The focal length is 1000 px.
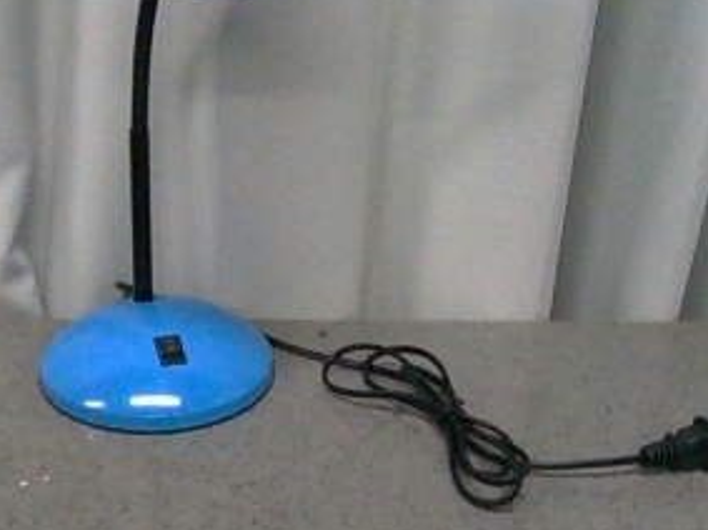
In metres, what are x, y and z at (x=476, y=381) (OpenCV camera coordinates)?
(0.072, 0.070, 0.605)

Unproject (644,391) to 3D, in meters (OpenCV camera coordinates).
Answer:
(0.170, 0.076, 0.609)

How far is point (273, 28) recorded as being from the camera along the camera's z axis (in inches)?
23.09

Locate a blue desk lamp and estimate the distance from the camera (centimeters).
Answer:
[141, 91], 55.5 centimeters

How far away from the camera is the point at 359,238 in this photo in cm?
65.8

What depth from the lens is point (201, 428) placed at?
0.536 meters

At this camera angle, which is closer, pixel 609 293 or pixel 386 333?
pixel 386 333

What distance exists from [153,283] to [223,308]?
0.172 feet

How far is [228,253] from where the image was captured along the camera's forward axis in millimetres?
642

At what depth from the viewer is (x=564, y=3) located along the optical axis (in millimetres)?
604

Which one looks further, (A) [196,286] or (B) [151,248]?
(A) [196,286]

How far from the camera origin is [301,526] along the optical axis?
1.521 feet

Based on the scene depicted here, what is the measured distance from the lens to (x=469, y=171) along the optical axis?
651 mm

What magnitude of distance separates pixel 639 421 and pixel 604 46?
0.232 m

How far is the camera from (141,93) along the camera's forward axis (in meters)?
0.556

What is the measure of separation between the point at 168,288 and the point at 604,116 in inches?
11.66

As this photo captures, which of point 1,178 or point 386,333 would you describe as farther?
point 386,333

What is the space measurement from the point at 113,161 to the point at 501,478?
0.304 meters

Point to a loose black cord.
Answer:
(484, 436)
